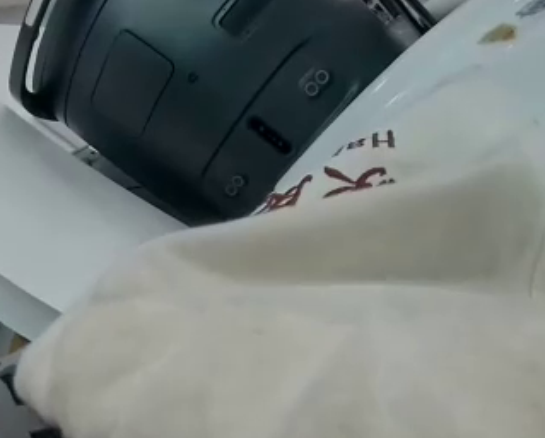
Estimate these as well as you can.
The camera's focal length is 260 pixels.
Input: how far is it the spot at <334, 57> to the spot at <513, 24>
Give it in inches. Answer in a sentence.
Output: The distance from the spot at <334, 57> to the spot at <513, 24> is 10.5 inches.
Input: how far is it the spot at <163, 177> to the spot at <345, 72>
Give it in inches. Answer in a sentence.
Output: The distance from the spot at <163, 177> to the spot at <345, 72> is 15.1 inches.
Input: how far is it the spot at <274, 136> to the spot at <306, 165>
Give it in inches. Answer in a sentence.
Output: The distance from the spot at <274, 136> to the spot at <306, 165> is 5.8 inches.
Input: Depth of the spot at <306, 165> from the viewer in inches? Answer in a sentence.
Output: The spot at <306, 165> has a depth from the camera of 12.8 inches.
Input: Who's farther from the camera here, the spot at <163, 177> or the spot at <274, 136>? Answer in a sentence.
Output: Of the two, the spot at <163, 177> and the spot at <274, 136>, the farther is the spot at <163, 177>.
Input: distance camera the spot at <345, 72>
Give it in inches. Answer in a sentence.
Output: From the lens, the spot at <345, 72> is about 15.1 inches away.
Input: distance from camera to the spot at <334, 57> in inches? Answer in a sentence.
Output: The spot at <334, 57> has a depth from the camera of 14.8 inches.
